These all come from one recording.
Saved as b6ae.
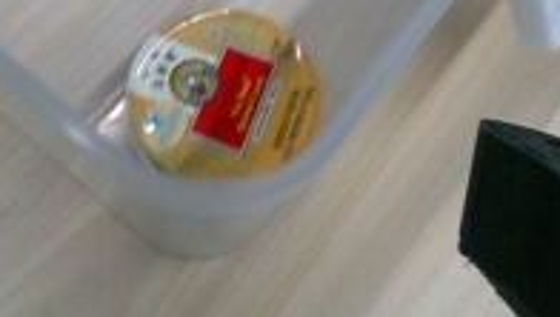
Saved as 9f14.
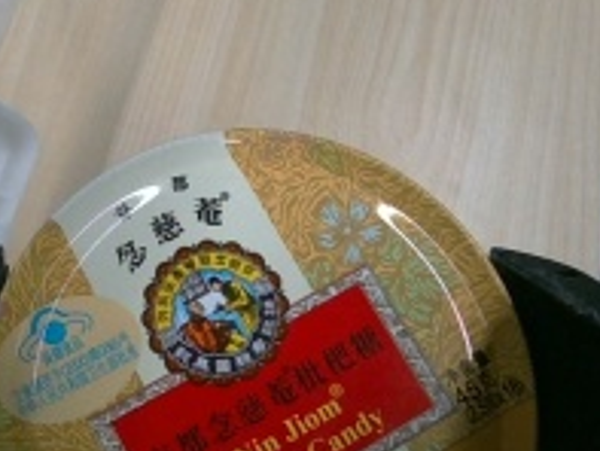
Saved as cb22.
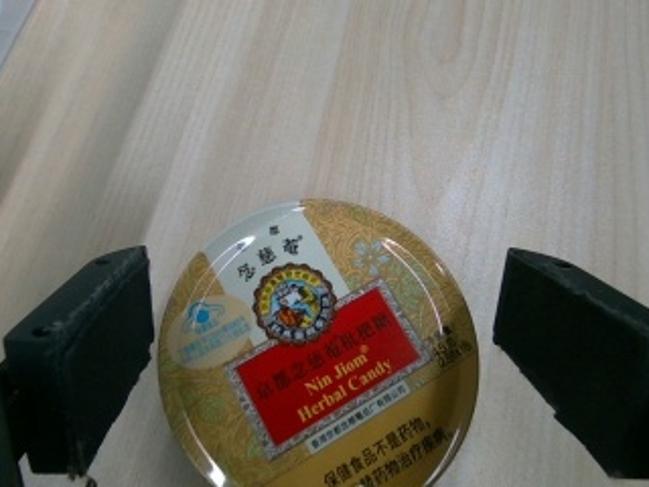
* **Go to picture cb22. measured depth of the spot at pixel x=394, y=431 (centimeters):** 9.4
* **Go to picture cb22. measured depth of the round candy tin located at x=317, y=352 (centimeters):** 9.6
